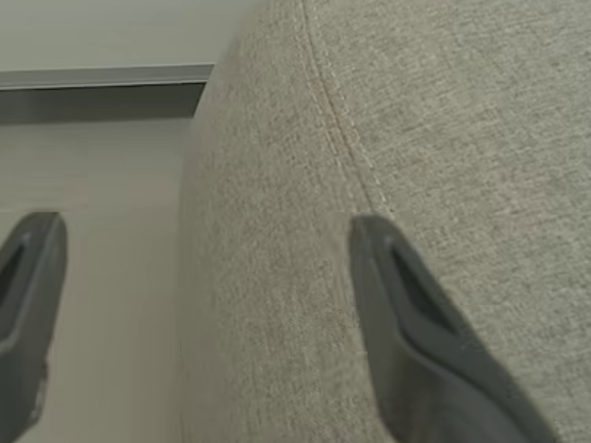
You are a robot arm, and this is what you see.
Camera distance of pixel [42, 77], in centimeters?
61.2 centimeters.
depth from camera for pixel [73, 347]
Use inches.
20.5 inches.
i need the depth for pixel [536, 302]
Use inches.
6.9 inches.
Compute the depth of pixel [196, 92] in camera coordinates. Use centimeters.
73.3 centimeters.
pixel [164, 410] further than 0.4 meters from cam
Yes.
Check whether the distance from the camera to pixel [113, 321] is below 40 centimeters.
No.
